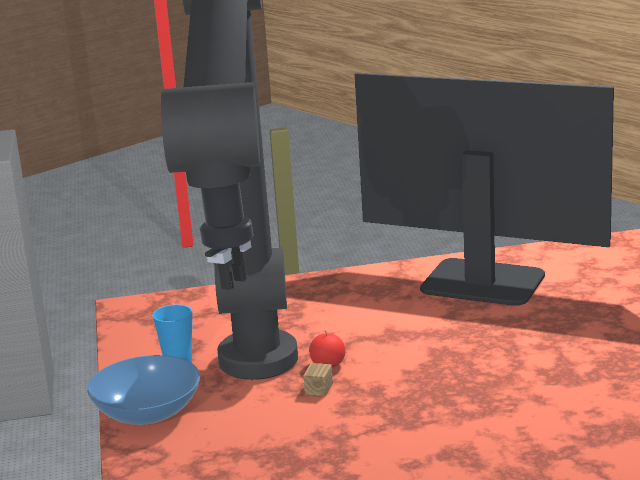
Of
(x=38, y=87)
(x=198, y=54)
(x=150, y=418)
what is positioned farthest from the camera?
(x=38, y=87)

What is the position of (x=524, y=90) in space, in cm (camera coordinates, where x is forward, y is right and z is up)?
(241.0, 37.9, 27.7)

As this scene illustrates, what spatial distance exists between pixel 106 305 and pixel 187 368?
0.437m

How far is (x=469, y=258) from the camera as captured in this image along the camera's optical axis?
256.0 centimetres

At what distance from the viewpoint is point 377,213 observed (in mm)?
2638

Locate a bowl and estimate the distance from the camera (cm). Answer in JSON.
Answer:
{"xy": [144, 388], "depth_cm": 226.2}

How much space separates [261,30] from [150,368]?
4.563 m

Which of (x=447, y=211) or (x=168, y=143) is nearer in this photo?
(x=168, y=143)

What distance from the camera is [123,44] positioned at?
241.19 inches

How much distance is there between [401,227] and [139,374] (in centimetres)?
291.0

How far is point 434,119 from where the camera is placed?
2.507 m

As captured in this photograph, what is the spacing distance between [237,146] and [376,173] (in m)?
0.967

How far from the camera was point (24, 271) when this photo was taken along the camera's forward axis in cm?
371.7

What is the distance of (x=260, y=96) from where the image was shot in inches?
265.89

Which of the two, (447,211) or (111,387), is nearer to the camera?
(111,387)

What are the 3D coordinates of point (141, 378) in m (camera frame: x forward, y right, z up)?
(2.269, -0.311, -0.242)

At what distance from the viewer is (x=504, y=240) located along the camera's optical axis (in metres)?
4.909

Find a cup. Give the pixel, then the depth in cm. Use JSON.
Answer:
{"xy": [174, 330], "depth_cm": 230.7}

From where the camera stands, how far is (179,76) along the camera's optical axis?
20.945 ft
